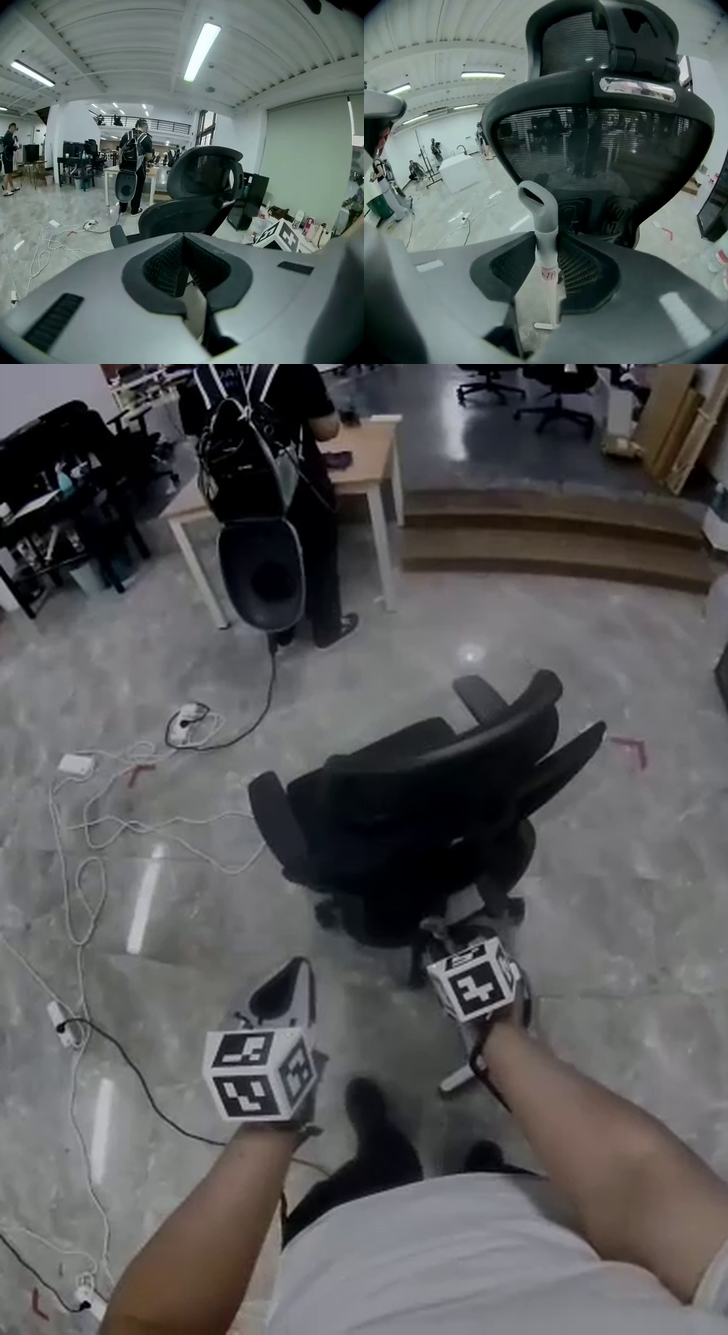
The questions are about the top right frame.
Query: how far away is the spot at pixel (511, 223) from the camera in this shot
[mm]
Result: 1211 millimetres
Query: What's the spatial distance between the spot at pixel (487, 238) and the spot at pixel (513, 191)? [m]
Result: 0.887 metres
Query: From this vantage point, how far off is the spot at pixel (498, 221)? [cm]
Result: 124.0 centimetres
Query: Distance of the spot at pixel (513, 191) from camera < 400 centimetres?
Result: yes
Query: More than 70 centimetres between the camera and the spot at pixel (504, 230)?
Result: yes
